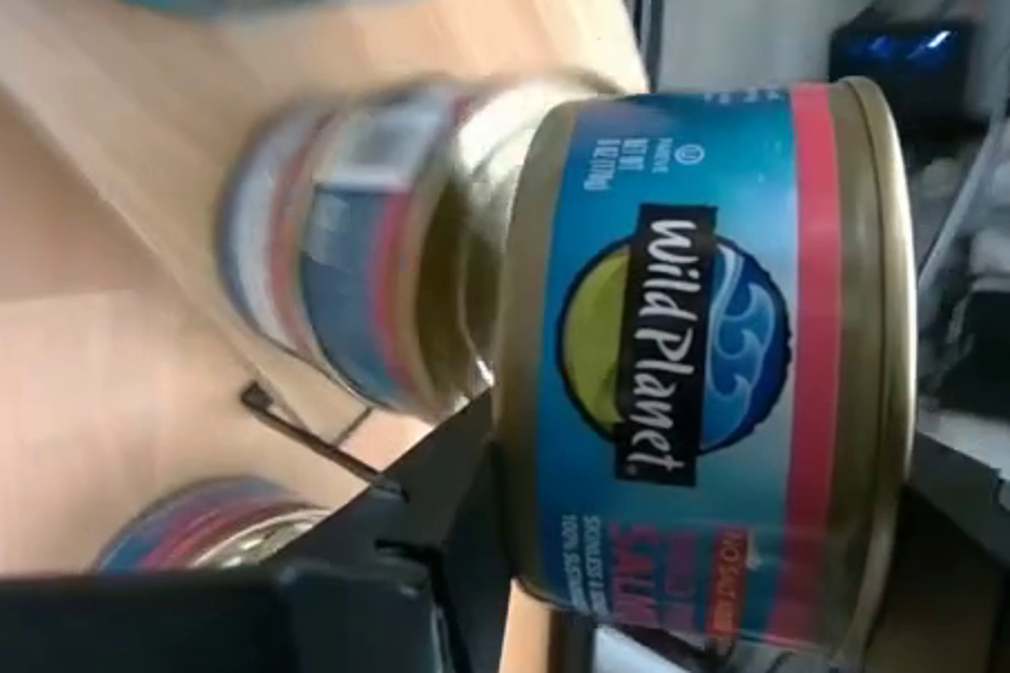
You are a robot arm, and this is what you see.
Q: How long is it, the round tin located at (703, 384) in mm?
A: 70 mm
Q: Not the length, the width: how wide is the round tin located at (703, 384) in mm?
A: 47 mm
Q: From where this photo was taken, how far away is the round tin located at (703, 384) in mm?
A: 80 mm
